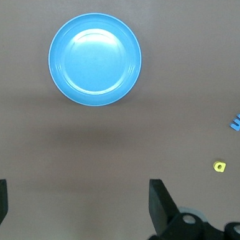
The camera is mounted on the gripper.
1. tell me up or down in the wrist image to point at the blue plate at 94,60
Up
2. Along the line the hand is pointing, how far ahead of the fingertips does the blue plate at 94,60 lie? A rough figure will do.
About 0.38m
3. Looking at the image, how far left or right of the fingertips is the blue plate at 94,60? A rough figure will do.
Right by 0.01m
